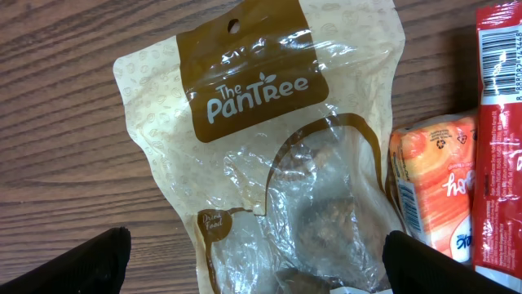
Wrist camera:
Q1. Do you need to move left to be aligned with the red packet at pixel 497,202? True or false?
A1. false

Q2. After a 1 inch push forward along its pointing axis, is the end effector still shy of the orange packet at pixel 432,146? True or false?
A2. true

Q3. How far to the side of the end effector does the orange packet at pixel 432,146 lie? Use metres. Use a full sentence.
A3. Taken left-right from the claw, the orange packet at pixel 432,146 is located 0.086 metres right.

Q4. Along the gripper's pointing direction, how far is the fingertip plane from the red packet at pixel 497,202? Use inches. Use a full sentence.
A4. Counting only the direction the gripper points, the red packet at pixel 497,202 is ahead of the jaw tips by 1.2 inches.

